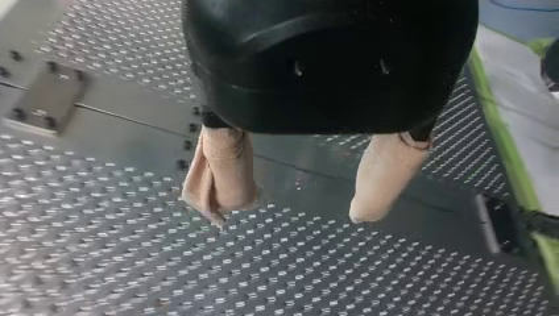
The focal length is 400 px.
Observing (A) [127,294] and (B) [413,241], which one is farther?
(B) [413,241]

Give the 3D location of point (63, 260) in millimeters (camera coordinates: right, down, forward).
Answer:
(-191, 78, 350)

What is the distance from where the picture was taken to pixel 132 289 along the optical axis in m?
0.36

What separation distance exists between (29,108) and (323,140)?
0.35m

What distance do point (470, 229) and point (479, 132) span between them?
9.74 inches

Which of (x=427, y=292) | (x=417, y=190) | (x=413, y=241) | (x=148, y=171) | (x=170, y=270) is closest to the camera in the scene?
(x=170, y=270)

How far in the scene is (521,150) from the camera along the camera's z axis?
2.480ft

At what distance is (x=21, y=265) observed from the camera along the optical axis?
1.098 feet

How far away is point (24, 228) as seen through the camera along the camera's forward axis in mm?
352

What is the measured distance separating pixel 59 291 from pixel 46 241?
0.05 m

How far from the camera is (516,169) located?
27.97 inches

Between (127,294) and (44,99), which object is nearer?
(127,294)

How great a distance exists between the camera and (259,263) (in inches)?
16.38

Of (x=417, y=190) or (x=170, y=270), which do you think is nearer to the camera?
(x=170, y=270)

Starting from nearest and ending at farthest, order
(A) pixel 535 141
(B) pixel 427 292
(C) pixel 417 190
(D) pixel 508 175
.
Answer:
(B) pixel 427 292 → (C) pixel 417 190 → (D) pixel 508 175 → (A) pixel 535 141

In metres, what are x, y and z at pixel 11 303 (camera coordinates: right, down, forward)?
(-0.215, 0.105, 0.315)

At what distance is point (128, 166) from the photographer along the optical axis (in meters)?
0.43

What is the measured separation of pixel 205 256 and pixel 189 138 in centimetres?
15.1

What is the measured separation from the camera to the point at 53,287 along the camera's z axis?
0.33 metres

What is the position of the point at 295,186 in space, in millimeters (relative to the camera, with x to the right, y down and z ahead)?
(15, 20, 497)

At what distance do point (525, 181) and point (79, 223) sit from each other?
690 mm

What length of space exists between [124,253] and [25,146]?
0.491 ft

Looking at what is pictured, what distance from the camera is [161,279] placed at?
0.37 meters
